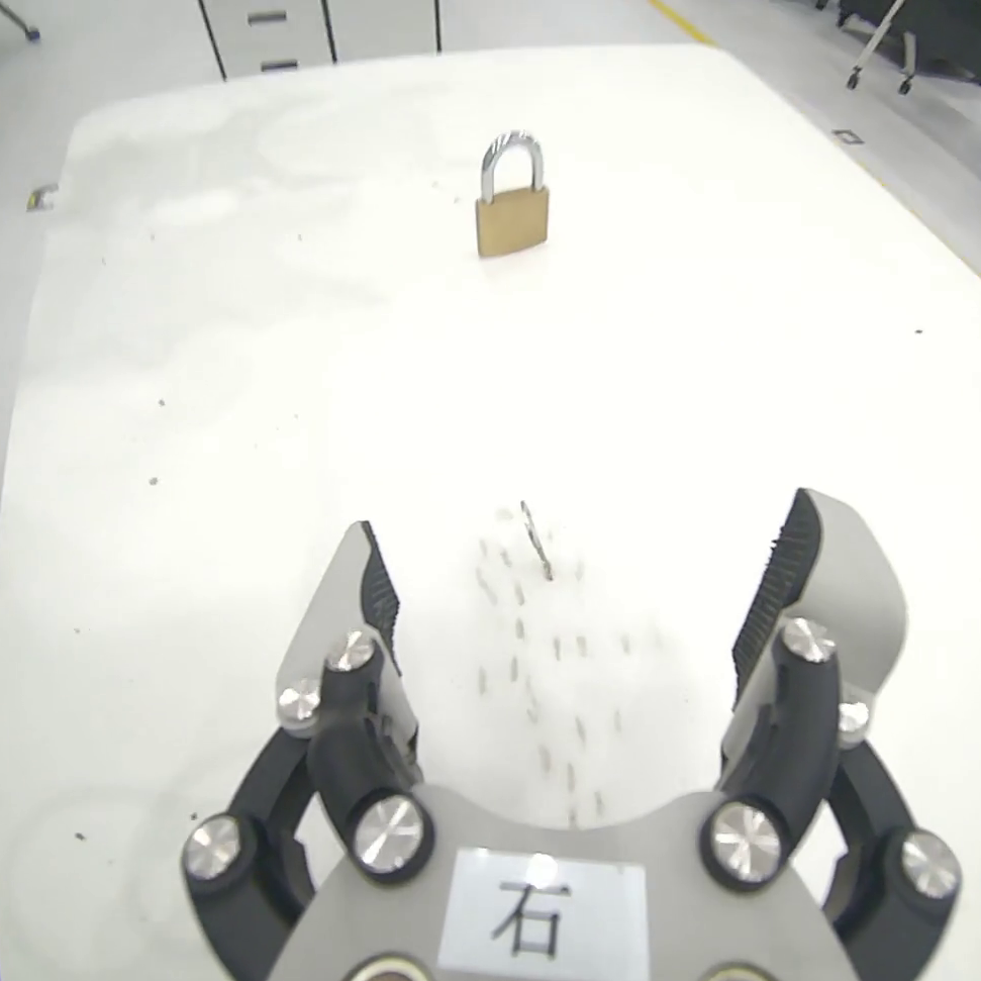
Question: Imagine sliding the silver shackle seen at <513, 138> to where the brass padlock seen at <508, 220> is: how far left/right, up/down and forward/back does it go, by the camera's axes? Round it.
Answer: 0 cm to the left, 3 cm down, 3 cm forward

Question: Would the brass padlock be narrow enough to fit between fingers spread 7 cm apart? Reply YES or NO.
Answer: YES

